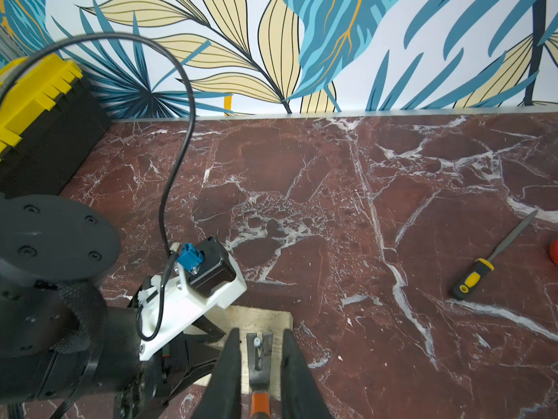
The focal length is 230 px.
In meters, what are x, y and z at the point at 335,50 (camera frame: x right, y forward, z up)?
(0.103, 0.443, 0.275)

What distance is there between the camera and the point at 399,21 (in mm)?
397

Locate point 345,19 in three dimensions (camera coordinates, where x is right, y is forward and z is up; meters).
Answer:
(0.110, 0.405, 0.300)

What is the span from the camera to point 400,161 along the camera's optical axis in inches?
16.57

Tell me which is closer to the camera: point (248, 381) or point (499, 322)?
point (248, 381)

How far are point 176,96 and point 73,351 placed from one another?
0.569m

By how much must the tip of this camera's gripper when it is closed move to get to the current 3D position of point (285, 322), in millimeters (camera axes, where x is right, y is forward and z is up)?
(13, 181, -72)

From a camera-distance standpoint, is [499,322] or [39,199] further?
[499,322]

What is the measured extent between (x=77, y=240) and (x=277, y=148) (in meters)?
0.396

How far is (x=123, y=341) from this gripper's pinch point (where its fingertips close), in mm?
138

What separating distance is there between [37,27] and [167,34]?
12.81 inches

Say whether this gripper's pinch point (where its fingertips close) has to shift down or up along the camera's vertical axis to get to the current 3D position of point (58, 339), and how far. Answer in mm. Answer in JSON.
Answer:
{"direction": "down", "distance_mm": 20}

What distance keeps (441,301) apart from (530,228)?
0.520 feet

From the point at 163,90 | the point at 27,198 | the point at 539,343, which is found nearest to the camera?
the point at 27,198

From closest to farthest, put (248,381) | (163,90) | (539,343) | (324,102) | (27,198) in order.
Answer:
(248,381), (27,198), (539,343), (324,102), (163,90)

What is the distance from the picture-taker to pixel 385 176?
0.409 meters

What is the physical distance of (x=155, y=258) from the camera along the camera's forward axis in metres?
0.386

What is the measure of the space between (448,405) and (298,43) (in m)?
0.529

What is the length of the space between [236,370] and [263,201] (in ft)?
1.162

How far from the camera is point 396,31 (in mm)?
409

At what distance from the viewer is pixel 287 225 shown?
15.19 inches

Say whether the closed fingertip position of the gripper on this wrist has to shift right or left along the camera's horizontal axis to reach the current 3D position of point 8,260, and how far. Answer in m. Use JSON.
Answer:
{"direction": "left", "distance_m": 0.108}

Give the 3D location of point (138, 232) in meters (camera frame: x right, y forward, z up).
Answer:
(-0.265, 0.420, -0.039)

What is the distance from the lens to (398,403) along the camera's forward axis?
26.2 cm

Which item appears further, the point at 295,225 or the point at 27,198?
the point at 295,225

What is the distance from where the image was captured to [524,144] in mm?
405

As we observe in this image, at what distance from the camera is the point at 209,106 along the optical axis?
58.0cm
